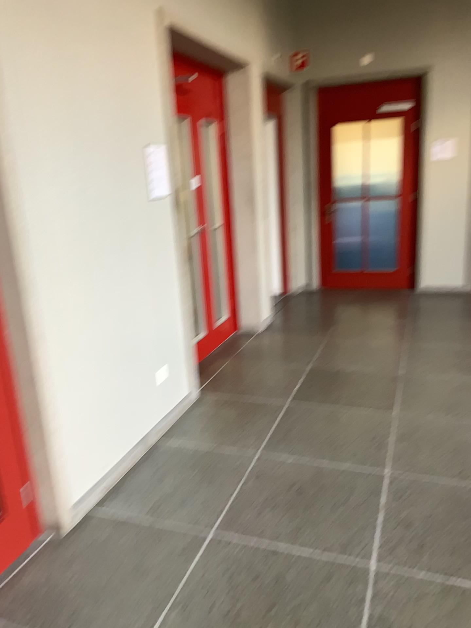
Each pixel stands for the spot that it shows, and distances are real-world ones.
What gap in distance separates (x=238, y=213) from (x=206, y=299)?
3.16 feet

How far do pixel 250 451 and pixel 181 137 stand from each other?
241cm

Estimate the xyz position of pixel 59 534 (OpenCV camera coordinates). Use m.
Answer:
(-0.79, 1.00, 2.34)

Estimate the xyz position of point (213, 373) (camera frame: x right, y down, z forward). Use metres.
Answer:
(-0.18, 0.49, 4.18)

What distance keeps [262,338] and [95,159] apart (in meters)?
2.75

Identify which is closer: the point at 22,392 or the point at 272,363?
the point at 22,392

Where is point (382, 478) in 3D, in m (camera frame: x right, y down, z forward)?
(0.74, 0.84, 2.64)

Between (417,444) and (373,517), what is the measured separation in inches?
28.6

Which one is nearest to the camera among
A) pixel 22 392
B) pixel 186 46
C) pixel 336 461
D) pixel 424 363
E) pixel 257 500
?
pixel 22 392

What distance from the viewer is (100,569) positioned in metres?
2.13

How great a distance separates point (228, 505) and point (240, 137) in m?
3.42

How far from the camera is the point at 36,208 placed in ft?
7.16

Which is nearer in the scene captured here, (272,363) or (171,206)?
(171,206)

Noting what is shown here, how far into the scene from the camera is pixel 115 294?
9.09 ft

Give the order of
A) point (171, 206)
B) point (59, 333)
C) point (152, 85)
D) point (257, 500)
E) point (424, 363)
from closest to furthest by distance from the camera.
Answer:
point (59, 333)
point (257, 500)
point (152, 85)
point (171, 206)
point (424, 363)

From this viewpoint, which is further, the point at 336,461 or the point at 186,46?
the point at 186,46

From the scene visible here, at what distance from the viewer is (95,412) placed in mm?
2639

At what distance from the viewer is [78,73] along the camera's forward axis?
7.94ft

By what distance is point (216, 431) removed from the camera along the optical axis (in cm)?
324

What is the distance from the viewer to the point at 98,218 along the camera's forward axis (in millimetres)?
2604

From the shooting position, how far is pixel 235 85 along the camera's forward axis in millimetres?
4645

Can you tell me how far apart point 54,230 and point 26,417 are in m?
0.81

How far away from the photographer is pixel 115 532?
2.35 meters
